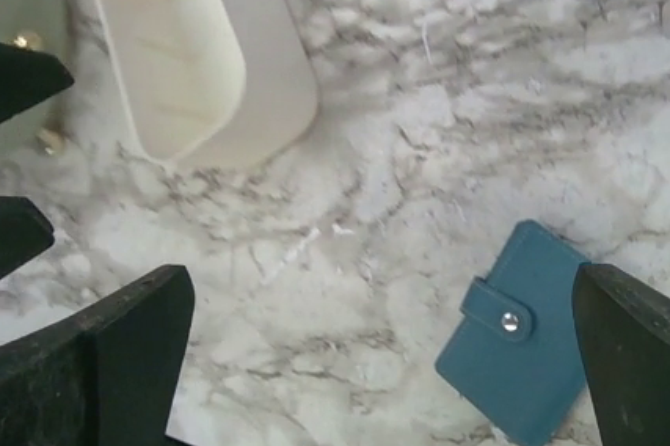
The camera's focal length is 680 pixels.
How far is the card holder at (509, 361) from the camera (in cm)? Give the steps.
True size ≈ 10.2 cm
Opposite edges: (479, 408), (582, 257)
Size in the image = √((582 − 479)² + (408 − 257)²) = 183 px
Distance = focal length × true size ÷ size in the image = 680 × 10.2 ÷ 183 = 37.9 cm
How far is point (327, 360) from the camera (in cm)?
45.1
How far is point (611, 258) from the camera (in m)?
0.364
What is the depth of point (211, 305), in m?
0.506
